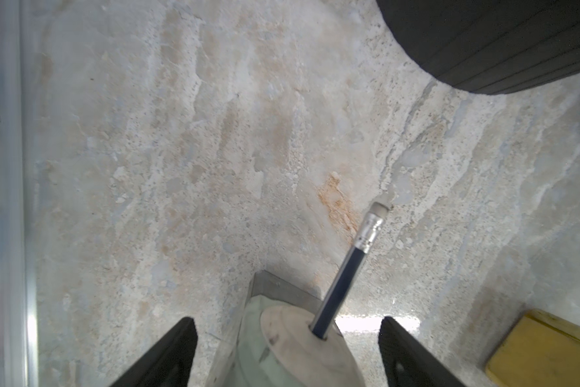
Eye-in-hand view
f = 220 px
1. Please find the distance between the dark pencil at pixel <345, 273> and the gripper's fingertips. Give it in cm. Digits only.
3.4
